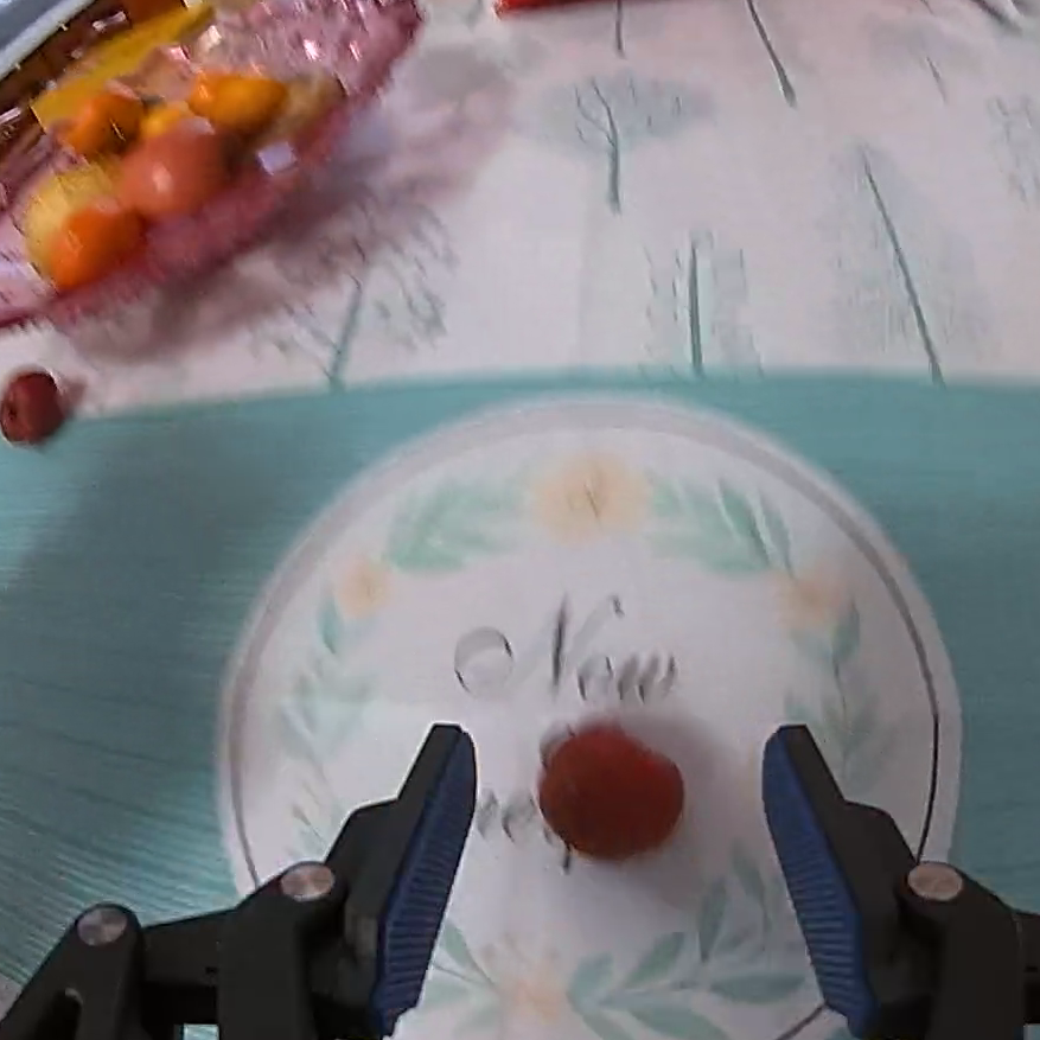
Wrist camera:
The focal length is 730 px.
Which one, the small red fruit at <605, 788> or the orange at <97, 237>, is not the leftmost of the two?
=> The small red fruit
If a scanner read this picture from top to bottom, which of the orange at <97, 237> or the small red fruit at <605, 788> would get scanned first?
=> The orange
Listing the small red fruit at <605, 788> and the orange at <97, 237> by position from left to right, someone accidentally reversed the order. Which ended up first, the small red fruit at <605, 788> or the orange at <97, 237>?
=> The small red fruit
